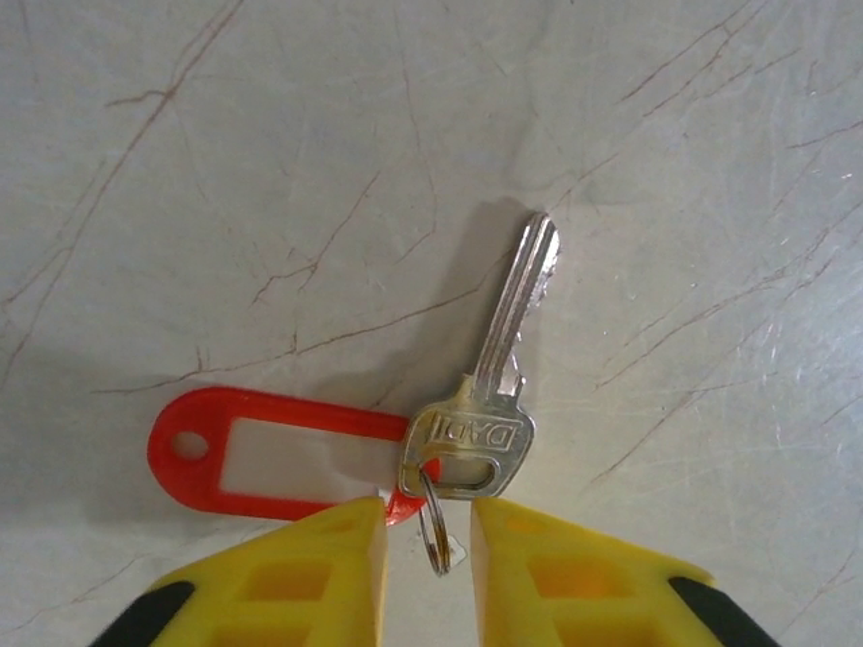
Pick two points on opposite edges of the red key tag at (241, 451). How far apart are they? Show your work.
Real size ≈ 4.1 cm
Edge pixels: (150, 441), (397, 469)
Apparent size = √((397 - 150)² + (469 - 441)²) = 249 px
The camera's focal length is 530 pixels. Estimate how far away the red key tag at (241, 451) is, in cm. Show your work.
Distance = focal length × real size / apparent size = 530 × 4.1 / 249 = 8.7 cm
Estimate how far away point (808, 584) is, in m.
0.132
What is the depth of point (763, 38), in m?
0.079
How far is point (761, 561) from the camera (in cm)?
12.5
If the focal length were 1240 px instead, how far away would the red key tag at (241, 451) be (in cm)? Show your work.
Distance = focal length × real size / apparent size = 1240 × 4.1 / 249 = 20.4 cm
